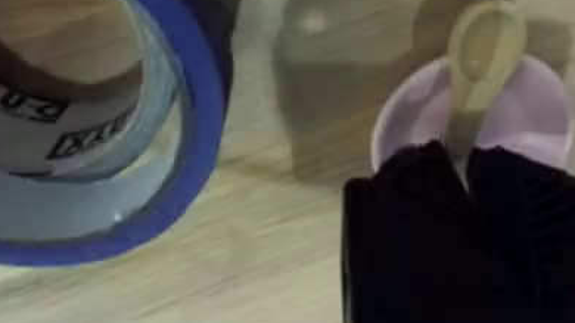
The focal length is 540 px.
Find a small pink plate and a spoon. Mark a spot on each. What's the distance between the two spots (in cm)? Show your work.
Small pink plate: pixel (527, 126), depth ≈ 21.2 cm
Spoon: pixel (488, 37), depth ≈ 18.0 cm
Offset in the image plane ≈ 3.9 cm
Depth offset = 21.2 - 18.0 = 3.2 cm
Total distance = √(offset in the image plane² + depth offset²) = √(3.9² + 3.2²) = 5.0 cm
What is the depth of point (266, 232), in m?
0.237
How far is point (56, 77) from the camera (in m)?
0.193
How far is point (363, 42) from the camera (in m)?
0.197
